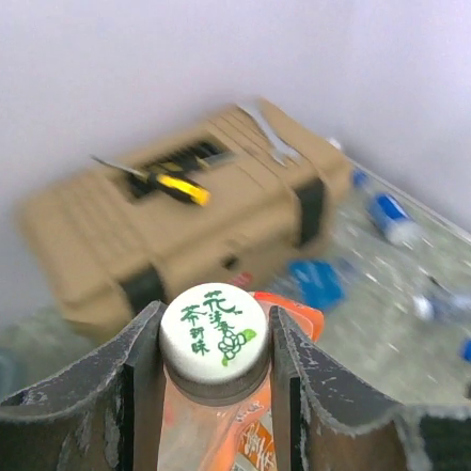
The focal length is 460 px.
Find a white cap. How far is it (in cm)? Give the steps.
Pixel: (215, 320)
Edges: (214, 283), (214, 404)
Apparent span = 404 - 283 = 121 px
Actual span ≈ 3.2 cm
Depth = focal length · actual span / apparent span = 460 · 3.2 / 121 = 12.2 cm
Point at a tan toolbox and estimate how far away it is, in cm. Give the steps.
Pixel: (127, 246)
Edges: (49, 283), (342, 154)
Apparent span = √((342 - 49)² + (283 - 154)²) = 320 px
Actual span ≈ 42.5 cm
Depth = focal length · actual span / apparent span = 460 · 42.5 / 320 = 61.1 cm
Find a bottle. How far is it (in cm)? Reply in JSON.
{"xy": [215, 351], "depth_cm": 11.7}
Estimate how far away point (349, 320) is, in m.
0.723
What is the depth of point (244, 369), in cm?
11.5
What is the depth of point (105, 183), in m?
0.635
